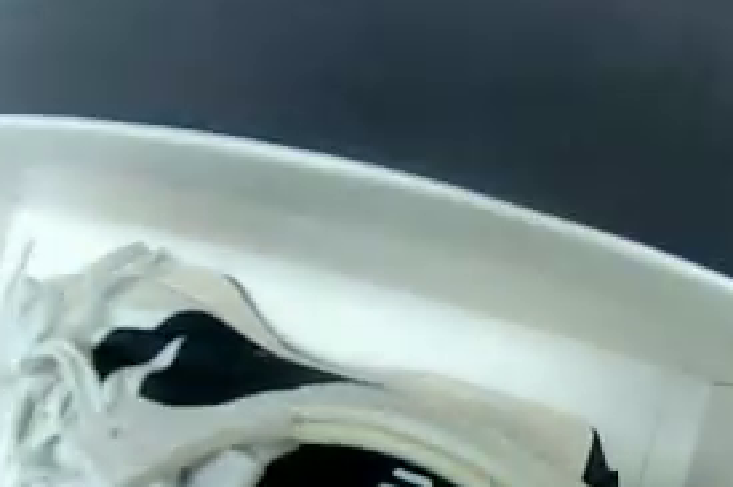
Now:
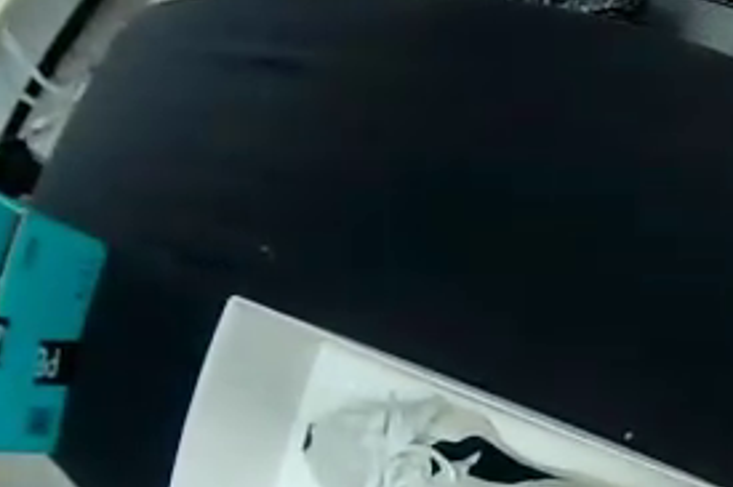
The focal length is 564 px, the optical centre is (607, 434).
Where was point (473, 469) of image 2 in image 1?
[152, 382]
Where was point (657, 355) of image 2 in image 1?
[576, 119]
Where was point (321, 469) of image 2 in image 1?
out of view
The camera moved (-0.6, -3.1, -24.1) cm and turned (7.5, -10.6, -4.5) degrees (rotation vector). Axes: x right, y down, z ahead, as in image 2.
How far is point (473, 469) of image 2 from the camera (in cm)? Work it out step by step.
In image 1: (152, 382)
Lens distortion: too large to triangulate
Depth ≈ 37.6 cm
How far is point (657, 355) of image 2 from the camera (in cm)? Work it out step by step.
In image 1: (576, 119)
Lens distortion: too large to triangulate
Depth ≈ 44.5 cm
